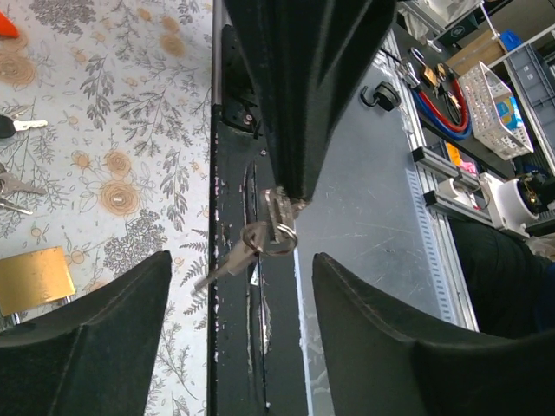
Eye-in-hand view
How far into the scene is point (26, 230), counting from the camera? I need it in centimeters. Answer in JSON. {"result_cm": 31.3}
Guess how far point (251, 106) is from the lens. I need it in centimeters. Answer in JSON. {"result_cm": 56.0}
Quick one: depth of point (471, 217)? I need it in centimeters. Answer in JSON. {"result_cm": 88.2}
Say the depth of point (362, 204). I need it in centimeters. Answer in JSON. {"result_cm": 66.2}
